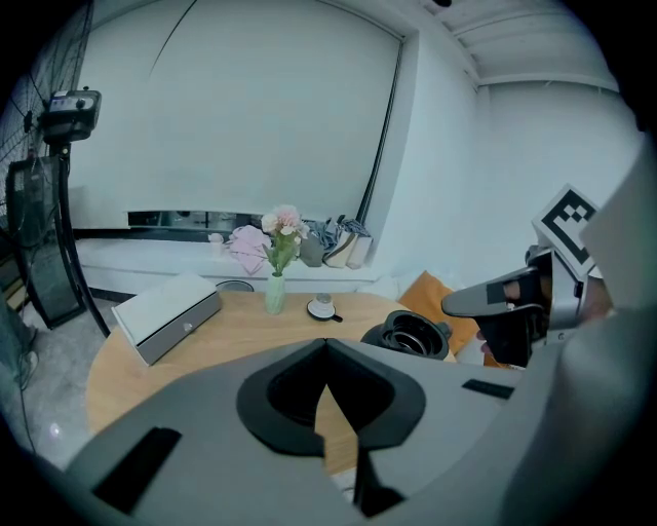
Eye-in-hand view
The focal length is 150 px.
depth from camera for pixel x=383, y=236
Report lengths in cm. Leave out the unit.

100.2

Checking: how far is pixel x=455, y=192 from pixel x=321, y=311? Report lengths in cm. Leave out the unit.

152.8

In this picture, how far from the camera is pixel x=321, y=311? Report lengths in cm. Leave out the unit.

44.1

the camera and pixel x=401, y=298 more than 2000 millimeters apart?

No.

